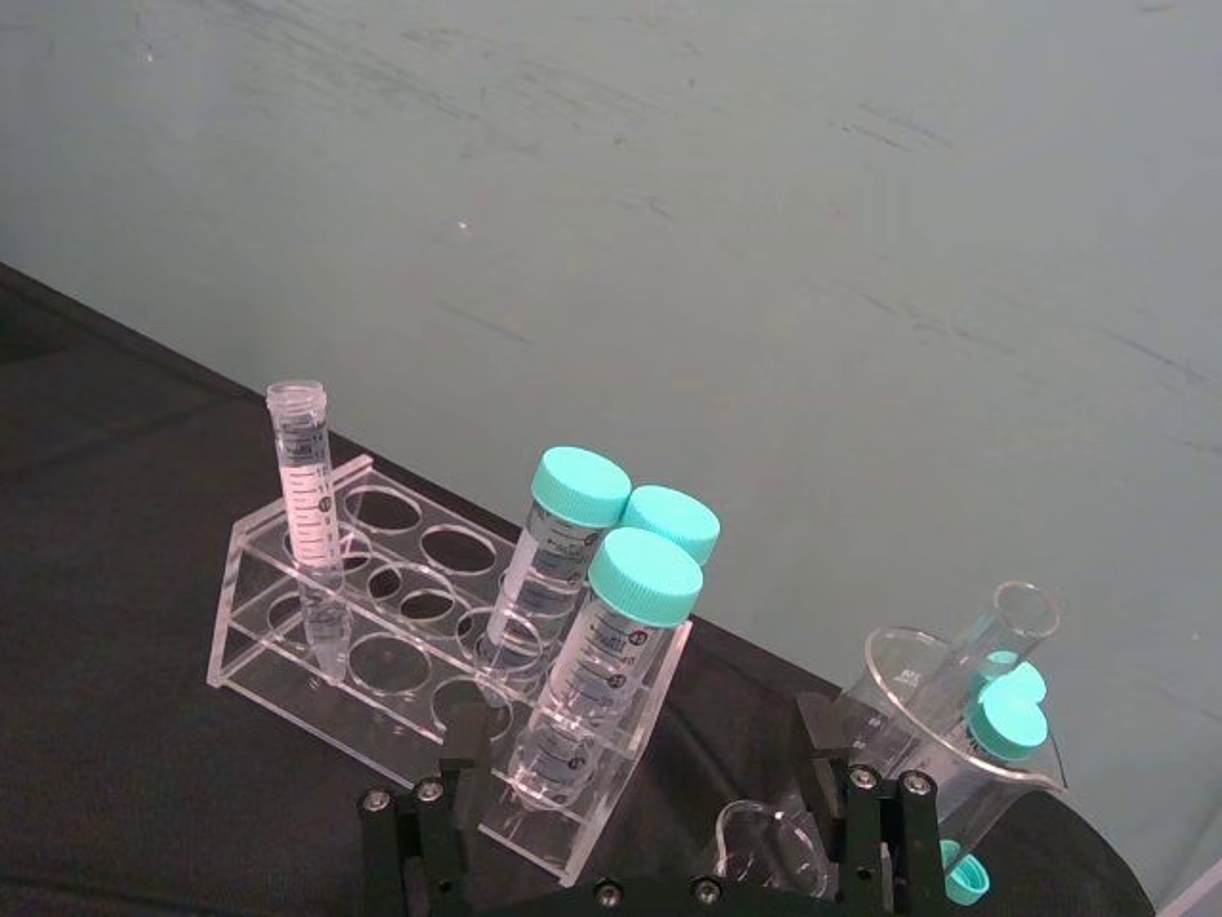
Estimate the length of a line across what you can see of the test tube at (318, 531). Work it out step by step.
Physical size ≈ 1.6 cm
Edges: (290, 534), (337, 529)
Size in pixels = √((337 − 290)² + (534 − 529)²) = 47 px
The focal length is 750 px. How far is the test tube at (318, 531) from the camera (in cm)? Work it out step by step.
Depth = focal length × physical size ÷ size in pixels = 750 × 1.6 ÷ 47 = 25.5 cm
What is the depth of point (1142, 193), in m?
0.574
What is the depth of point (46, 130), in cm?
85.2
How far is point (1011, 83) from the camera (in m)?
0.576
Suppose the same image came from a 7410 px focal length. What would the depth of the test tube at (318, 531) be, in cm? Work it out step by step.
Depth = focal length × physical size ÷ size in pixels = 7410 × 1.6 ÷ 47 = 252.3 cm
